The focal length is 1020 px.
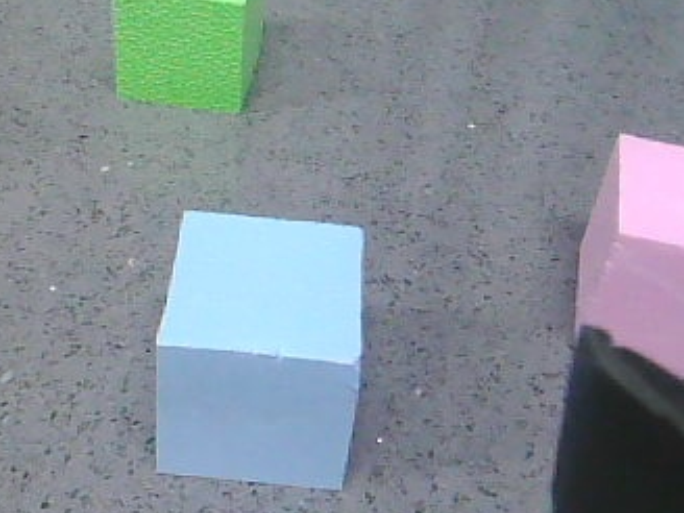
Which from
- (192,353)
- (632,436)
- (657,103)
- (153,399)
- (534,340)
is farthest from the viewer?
(657,103)

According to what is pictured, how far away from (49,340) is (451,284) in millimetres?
156

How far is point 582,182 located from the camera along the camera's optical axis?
1.526 ft

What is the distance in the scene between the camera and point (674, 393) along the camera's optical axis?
9.6cm

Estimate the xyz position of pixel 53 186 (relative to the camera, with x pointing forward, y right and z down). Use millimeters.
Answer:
(428, -123, -30)

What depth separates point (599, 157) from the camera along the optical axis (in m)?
0.481

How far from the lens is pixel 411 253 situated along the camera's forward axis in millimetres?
419

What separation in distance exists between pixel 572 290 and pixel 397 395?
0.092 metres

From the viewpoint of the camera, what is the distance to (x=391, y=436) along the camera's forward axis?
0.352m

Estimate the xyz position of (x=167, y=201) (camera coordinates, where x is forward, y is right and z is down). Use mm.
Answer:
(428, -74, -23)

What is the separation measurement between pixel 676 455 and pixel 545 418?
0.280m

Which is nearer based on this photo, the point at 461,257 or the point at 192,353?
the point at 192,353

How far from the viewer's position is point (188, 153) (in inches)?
17.86

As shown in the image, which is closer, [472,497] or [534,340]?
[472,497]

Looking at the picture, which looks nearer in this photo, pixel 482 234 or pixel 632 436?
pixel 632 436

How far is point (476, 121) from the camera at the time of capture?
494 mm

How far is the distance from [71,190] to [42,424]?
0.123 m

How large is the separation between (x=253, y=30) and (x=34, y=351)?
200 millimetres

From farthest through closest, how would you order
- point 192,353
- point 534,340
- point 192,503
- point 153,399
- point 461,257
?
point 461,257
point 534,340
point 153,399
point 192,503
point 192,353

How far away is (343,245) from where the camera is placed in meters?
0.329

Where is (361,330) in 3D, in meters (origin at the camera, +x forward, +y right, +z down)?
(0.302, 0.006, 0.021)

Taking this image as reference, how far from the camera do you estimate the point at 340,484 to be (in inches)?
13.04

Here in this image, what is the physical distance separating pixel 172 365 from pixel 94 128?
0.654 feet
